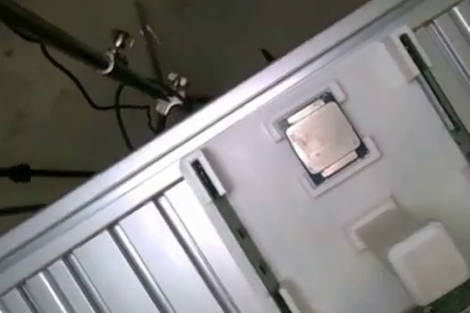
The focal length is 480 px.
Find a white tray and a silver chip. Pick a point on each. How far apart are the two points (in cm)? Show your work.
White tray: at (393, 170), depth ~ 35.0 cm
Silver chip: at (323, 139), depth ~ 33.8 cm
Gap in the image plane ~ 5.6 cm
Depth gap = 35.0 - 33.8 = 1.2 cm
Total distance = sqrt(gap in the image plane**2 + depth gap**2) = sqrt(5.6**2 + 1.2**2) = 5.7 cm
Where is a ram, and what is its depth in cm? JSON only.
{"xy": [450, 119], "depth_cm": 33.6}
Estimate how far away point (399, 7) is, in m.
0.36
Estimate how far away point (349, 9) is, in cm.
122.0
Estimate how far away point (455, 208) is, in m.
0.35
